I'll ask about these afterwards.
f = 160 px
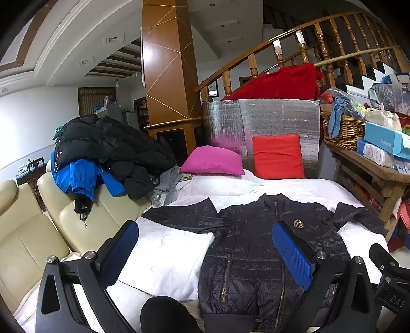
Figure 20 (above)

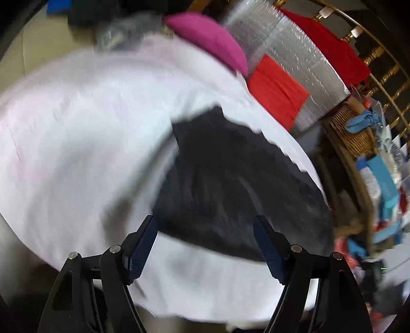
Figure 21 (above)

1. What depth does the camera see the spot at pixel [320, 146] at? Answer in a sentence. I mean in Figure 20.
That's 42.8 inches.
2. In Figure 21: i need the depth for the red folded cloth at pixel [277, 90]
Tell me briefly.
29.7 inches.
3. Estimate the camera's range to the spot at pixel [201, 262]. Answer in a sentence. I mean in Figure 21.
I'd estimate 7.0 inches.
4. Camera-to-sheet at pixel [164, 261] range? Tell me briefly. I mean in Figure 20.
Depth: 19.8 inches.
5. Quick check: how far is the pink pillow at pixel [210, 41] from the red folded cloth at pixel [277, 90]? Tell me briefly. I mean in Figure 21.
roughly 20.7 inches
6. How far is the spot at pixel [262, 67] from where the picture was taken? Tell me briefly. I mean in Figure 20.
Around 130.7 inches.
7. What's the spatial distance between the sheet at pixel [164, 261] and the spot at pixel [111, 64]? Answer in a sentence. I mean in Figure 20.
It's about 184.0 inches.
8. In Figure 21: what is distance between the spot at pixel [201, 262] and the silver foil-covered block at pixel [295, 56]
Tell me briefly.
Looks like 45.7 inches.
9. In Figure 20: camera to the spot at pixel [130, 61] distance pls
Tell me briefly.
122.0 inches, roughly.
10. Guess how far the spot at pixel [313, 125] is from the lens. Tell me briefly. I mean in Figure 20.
Somewhere near 40.3 inches.
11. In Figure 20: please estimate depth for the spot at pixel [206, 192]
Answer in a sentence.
The depth is 38.4 inches.
